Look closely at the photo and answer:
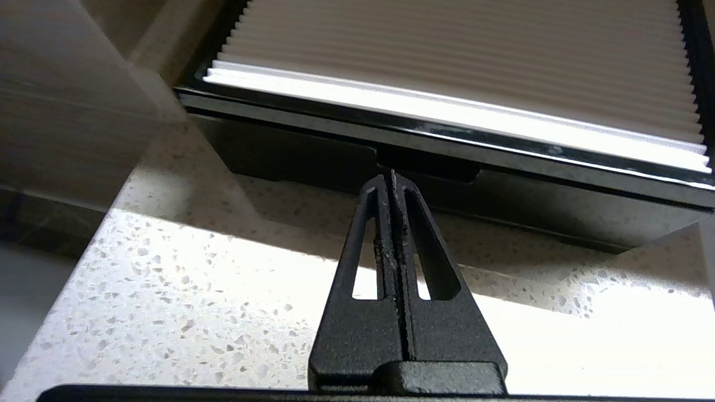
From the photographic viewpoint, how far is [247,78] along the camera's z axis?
0.149 metres

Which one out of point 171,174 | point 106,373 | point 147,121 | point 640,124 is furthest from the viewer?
point 147,121

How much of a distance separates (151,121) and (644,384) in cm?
30.3

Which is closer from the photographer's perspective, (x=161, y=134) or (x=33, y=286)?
(x=161, y=134)

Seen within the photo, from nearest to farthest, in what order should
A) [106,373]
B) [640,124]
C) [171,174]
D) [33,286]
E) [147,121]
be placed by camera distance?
[640,124], [106,373], [171,174], [147,121], [33,286]

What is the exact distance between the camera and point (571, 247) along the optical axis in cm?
18.6

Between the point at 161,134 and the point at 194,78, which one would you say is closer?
the point at 194,78

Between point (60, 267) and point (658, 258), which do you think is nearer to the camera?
point (658, 258)

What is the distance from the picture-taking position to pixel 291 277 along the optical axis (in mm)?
182

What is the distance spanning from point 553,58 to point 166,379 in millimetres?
222

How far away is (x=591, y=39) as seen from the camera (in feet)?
0.516

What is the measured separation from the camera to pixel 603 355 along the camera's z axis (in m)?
0.164

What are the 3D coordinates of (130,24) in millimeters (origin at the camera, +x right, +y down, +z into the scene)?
(-117, -93, 184)

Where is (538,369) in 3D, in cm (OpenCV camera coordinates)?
(8.1, 7.4, 16.2)

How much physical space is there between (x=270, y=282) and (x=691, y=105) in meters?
0.196

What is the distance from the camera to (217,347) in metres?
0.169

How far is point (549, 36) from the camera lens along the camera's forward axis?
158 millimetres

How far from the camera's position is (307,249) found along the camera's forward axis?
18.8 centimetres

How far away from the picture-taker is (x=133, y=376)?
0.165 m

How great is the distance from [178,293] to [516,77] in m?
0.185

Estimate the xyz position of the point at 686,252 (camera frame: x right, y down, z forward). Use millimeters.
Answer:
(169, 24, 185)

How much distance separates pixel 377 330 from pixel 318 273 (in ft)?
0.365

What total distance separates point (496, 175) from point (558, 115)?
0.032 m
